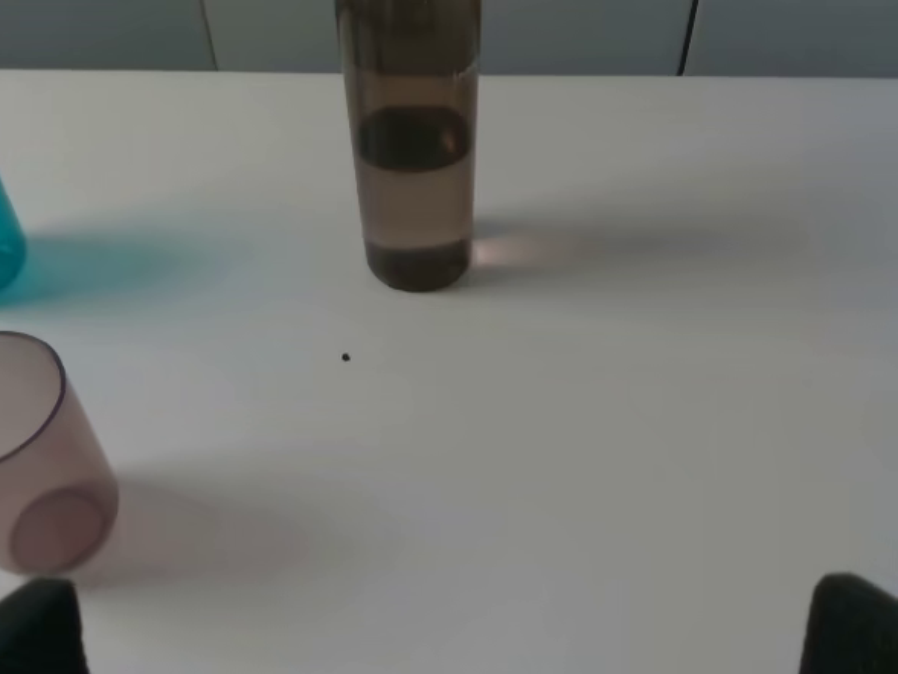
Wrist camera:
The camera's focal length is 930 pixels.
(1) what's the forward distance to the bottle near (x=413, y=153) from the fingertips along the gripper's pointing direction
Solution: approx. 0.348 m
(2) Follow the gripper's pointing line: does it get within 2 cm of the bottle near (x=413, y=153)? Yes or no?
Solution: yes
